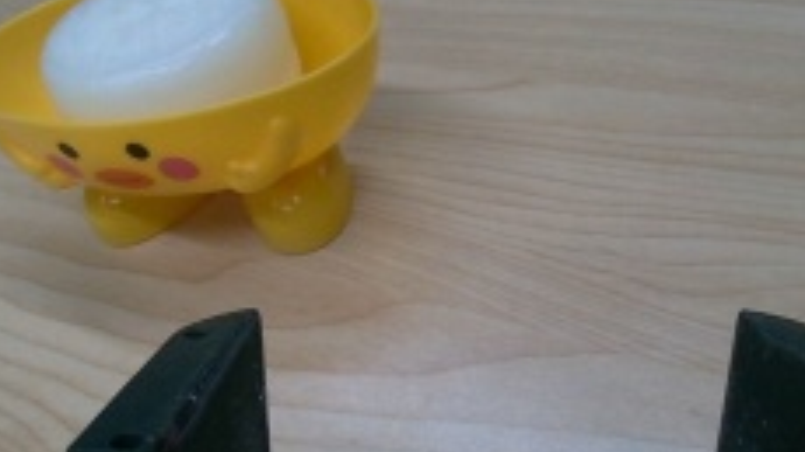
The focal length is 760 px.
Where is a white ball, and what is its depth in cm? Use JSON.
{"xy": [173, 43], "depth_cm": 18.5}
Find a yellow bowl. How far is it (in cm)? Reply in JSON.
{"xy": [250, 145], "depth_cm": 18.3}
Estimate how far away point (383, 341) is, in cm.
19.6
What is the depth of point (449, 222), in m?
0.217
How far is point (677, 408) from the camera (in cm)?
16.8
